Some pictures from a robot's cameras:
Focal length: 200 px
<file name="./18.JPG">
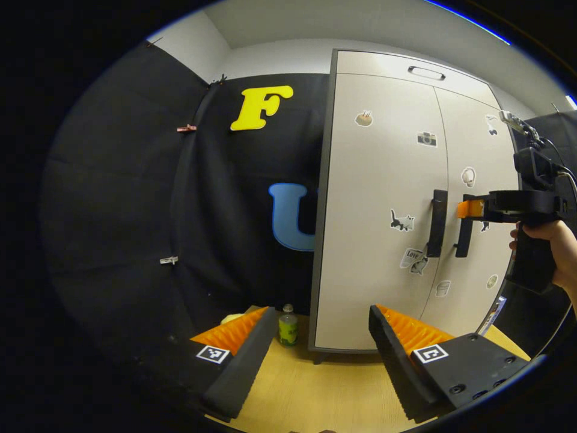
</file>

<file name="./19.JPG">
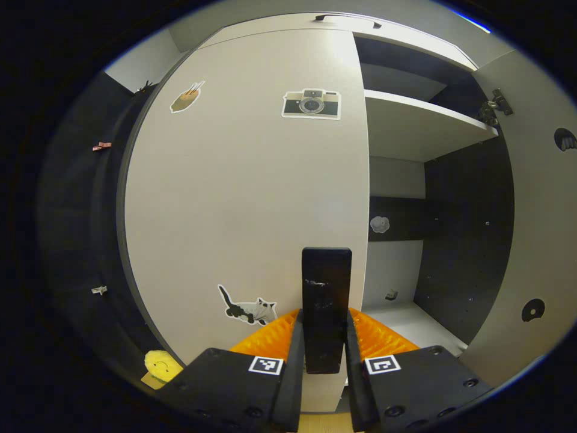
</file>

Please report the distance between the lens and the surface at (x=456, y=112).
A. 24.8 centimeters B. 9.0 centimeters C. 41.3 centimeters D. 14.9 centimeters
D.

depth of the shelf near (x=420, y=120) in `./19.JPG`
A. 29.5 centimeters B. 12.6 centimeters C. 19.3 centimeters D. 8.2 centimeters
C.

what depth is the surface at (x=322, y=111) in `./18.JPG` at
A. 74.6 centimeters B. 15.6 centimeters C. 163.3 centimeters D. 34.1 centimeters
A.

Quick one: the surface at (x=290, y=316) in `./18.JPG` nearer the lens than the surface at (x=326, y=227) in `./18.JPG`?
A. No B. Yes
A.

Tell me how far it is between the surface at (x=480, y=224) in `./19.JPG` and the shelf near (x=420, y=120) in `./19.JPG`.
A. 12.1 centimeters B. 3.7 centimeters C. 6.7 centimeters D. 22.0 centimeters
D.

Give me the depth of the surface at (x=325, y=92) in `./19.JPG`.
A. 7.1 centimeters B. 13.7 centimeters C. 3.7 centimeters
B.

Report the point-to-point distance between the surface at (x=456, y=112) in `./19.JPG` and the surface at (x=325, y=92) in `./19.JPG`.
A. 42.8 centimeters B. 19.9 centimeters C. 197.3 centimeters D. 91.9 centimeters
B.

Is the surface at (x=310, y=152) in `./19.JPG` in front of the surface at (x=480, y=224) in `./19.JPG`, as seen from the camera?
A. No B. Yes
B.

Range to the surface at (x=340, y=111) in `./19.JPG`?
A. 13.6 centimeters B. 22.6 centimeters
A.

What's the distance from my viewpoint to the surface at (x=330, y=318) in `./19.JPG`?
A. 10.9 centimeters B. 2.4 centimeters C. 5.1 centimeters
A.

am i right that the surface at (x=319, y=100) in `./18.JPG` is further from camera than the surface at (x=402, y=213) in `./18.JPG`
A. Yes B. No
A.

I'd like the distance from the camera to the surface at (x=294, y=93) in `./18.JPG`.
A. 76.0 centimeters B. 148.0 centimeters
A.

